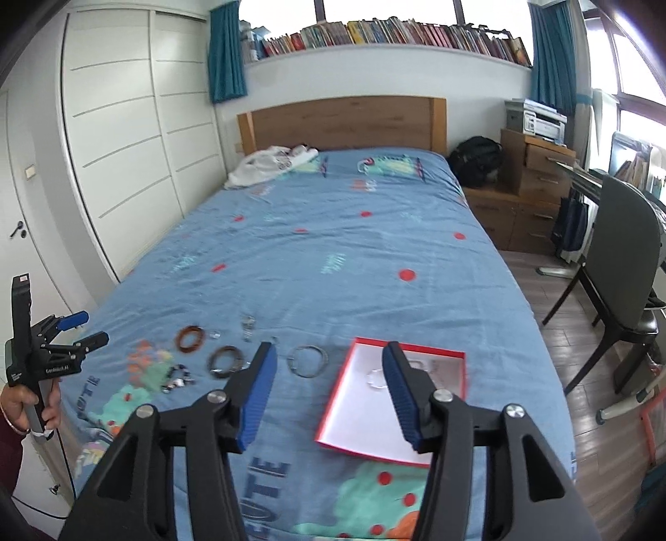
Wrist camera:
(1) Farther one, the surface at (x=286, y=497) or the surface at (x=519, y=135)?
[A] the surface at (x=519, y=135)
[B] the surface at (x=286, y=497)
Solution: [A]
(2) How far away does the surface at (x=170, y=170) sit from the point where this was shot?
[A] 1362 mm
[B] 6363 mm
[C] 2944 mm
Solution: [A]
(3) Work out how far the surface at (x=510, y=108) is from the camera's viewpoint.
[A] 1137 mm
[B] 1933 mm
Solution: [A]
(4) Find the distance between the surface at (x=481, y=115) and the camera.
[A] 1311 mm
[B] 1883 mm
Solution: [A]
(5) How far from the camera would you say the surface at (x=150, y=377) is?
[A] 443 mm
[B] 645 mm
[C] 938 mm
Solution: [A]
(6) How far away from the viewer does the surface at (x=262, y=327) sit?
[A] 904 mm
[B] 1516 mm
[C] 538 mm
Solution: [C]
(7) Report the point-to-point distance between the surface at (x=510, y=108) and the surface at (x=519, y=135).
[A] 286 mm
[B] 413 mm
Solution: [A]
